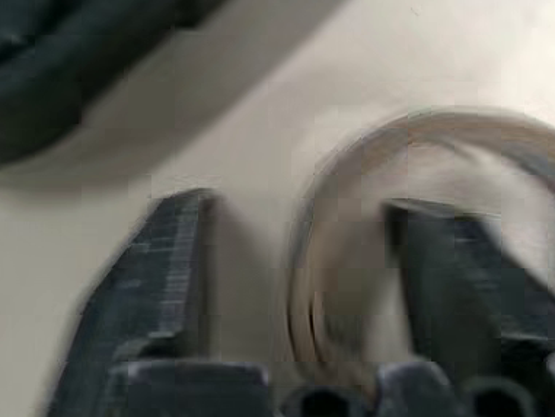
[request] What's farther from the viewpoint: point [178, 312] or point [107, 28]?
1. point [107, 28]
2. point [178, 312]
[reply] 1. point [107, 28]
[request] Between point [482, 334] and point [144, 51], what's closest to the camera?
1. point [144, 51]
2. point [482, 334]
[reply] 2. point [482, 334]
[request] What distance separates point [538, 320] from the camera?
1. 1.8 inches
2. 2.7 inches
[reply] 2. 2.7 inches
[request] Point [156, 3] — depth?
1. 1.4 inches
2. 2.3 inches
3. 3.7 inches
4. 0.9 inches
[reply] 3. 3.7 inches
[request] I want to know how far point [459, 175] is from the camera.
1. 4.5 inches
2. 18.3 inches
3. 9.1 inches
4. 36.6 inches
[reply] 1. 4.5 inches
